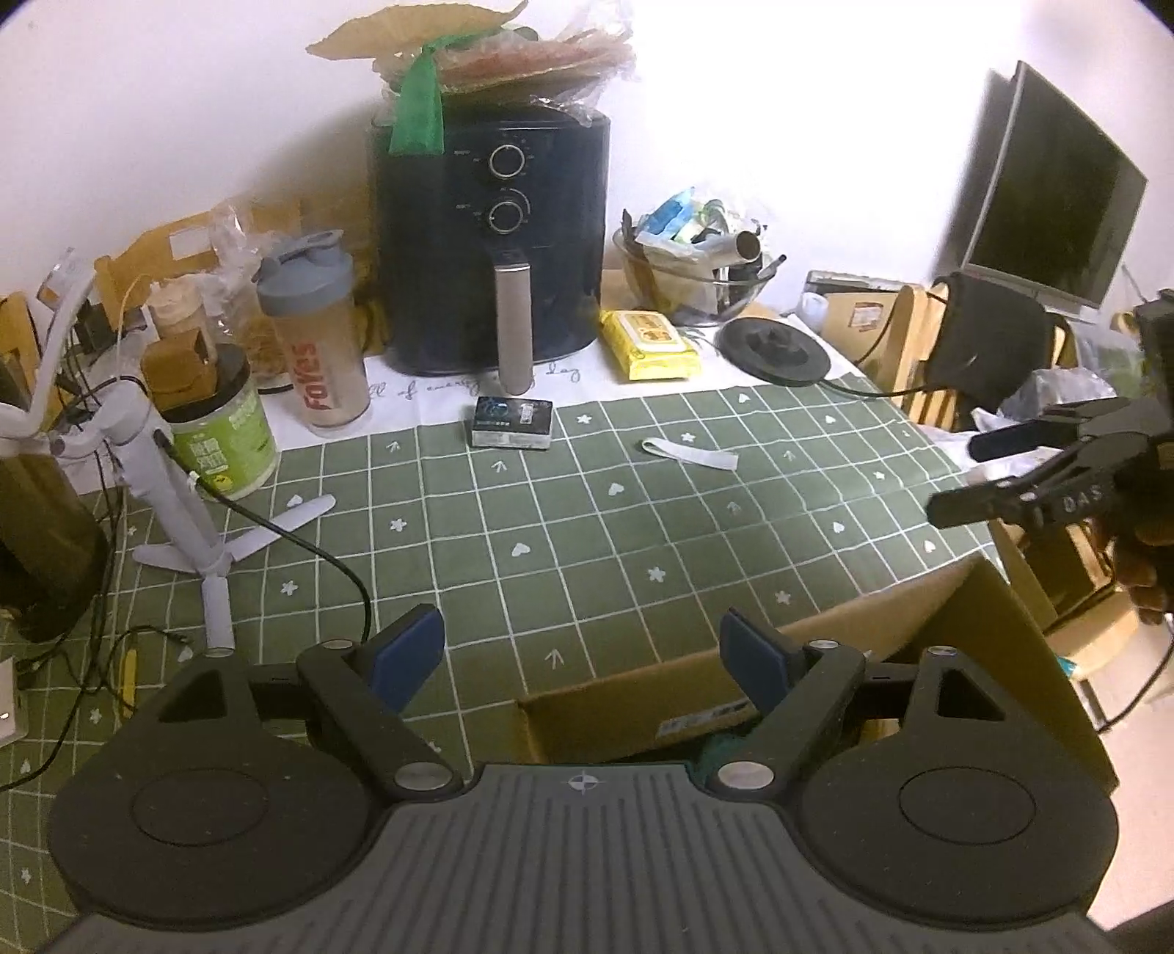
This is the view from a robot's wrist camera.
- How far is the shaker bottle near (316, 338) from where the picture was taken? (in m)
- approximately 0.422 m
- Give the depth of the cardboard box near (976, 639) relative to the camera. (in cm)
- approximately 24.3 cm
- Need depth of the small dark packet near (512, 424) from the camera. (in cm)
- approximately 50.0 cm
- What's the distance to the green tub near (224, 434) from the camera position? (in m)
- approximately 0.394 m
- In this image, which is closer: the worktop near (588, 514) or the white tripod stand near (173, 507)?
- the white tripod stand
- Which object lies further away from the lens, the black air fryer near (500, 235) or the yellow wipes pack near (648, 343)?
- the yellow wipes pack
